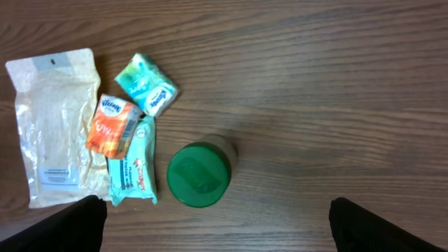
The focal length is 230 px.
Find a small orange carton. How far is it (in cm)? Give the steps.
Location: (117, 115)
Edge pixels: (102, 153), (123, 100)
Apparent size = sqrt((123 - 102)^2 + (153 - 100)^2) = 57 px
True size ≈ 7.2 cm
Depth = focal length * true size / apparent size = 230 * 7.2 / 57 = 29.1 cm
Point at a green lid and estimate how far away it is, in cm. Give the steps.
Location: (198, 173)
Edge pixels: (182, 202), (215, 146)
Apparent size = sqrt((215 - 182)^2 + (202 - 146)^2) = 65 px
True size ≈ 6.8 cm
Depth = focal length * true size / apparent size = 230 * 6.8 / 65 = 24.1 cm
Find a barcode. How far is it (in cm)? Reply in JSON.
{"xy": [131, 122], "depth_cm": 29.5}
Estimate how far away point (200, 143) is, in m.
0.242
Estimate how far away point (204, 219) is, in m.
0.325
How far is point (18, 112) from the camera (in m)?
0.336
